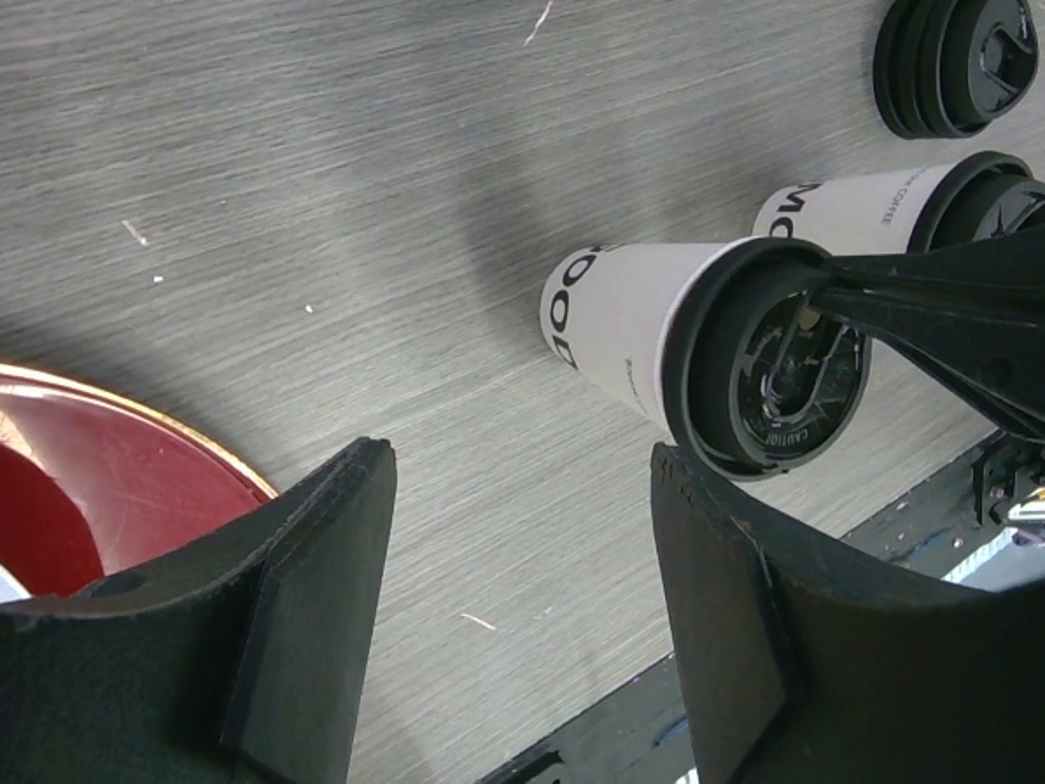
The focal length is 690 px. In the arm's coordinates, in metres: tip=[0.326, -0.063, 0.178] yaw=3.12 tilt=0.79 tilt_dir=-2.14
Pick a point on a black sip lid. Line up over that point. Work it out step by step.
Black sip lid: pixel (956, 62)
Where the gripper would land: (344, 333)
Gap right in the image ≈ 0.330 m
Gap up in the image ≈ 0.132 m
Image right, in the arm's axes = (cos(yaw), sin(yaw)) = (cos(3.12), sin(3.12)) = (-1.000, 0.022)
Image up, in the arm's axes = (-sin(yaw), cos(yaw)) = (-0.022, -1.000)
Move = gap right · image right + gap up · image up = 0.330 · (-1.000, 0.022) + 0.132 · (-0.022, -1.000) = (-0.333, -0.125) m
Goal = tip + move = (0.326, -0.063) + (-0.333, -0.125) = (-0.007, -0.188) m
Distance to move = √((-0.333)² + (-0.125)²) = 0.356 m
Lined up before moving (within 0.02 m)? 0.356 ≥ 0.02, so no
